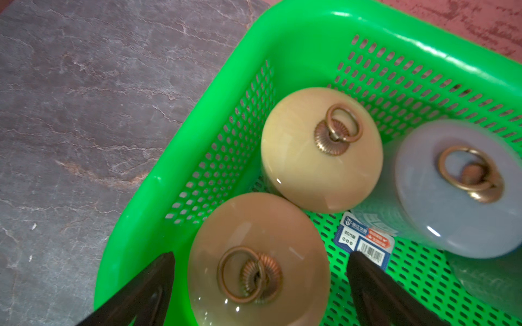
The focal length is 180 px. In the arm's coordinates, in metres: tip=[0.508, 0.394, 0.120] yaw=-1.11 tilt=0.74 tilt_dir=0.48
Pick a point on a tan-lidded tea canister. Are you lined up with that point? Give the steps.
Tan-lidded tea canister: at (321, 145)
Spot straight below the gripper: (258, 264)
Offset right in the picture ≈ 0.037 m
Offset up in the picture ≈ 0.060 m
Picture right, in the arm's axes = (cos(yaw), sin(yaw)) = (cos(-1.11), sin(-1.11)) = (0.445, -0.896)
Picture up, in the arm's axes = (-sin(yaw), cos(yaw)) = (0.896, 0.445)
Move = offset right × picture right + offset up × picture up = 0.037 × (0.445, -0.896) + 0.060 × (0.896, 0.445) = (0.070, -0.006) m
Target = tip + move = (0.508, 0.394) + (0.070, -0.006) = (0.578, 0.388) m
Distance to move = √(0.070² + (-0.006)²) = 0.070 m
Lined up (within 0.02 m)? 0.070 ≥ 0.02, so no
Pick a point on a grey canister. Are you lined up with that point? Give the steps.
Grey canister: at (444, 199)
Spot straight below the gripper: (258, 264)
Offset right in the picture ≈ 0.107 m
Offset up in the picture ≈ 0.032 m
Picture right, in the arm's axes = (cos(yaw), sin(yaw)) = (cos(-1.11), sin(-1.11)) = (0.445, -0.896)
Picture up, in the arm's axes = (-sin(yaw), cos(yaw)) = (0.896, 0.445)
Move = offset right × picture right + offset up × picture up = 0.107 × (0.445, -0.896) + 0.032 × (0.896, 0.445) = (0.076, -0.082) m
Target = tip + move = (0.508, 0.394) + (0.076, -0.082) = (0.584, 0.312) m
Distance to move = √(0.076² + (-0.082)²) = 0.112 m
Lined up (within 0.02 m)? 0.112 ≥ 0.02, so no
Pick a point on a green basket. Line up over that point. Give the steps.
Green basket: at (417, 75)
Spot straight below the gripper: (258, 264)
Offset right in the picture ≈ 0.123 m
Offset up in the picture ≈ 0.121 m
Picture right, in the arm's axes = (cos(yaw), sin(yaw)) = (cos(-1.11), sin(-1.11)) = (0.445, -0.896)
Picture up, in the arm's axes = (-sin(yaw), cos(yaw)) = (0.896, 0.445)
Move = offset right × picture right + offset up × picture up = 0.123 × (0.445, -0.896) + 0.121 × (0.896, 0.445) = (0.163, -0.056) m
Target = tip + move = (0.508, 0.394) + (0.163, -0.056) = (0.671, 0.338) m
Distance to move = √(0.163² + (-0.056)²) = 0.172 m
Lined up before moving (within 0.02 m)? 0.172 ≥ 0.02, so no
